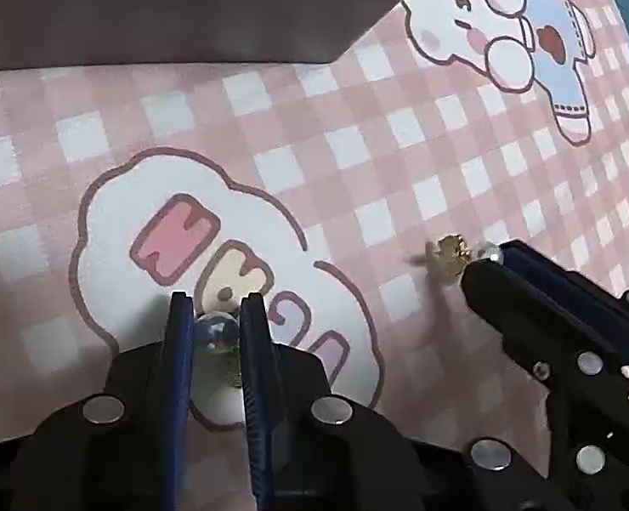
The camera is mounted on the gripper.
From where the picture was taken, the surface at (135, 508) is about three inches away.
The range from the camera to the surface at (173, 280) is five inches.
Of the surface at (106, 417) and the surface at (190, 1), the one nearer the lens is the surface at (106, 417).
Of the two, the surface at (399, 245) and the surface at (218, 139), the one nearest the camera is the surface at (218, 139).
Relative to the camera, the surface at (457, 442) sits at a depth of seven inches.
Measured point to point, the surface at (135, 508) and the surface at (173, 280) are three inches apart.
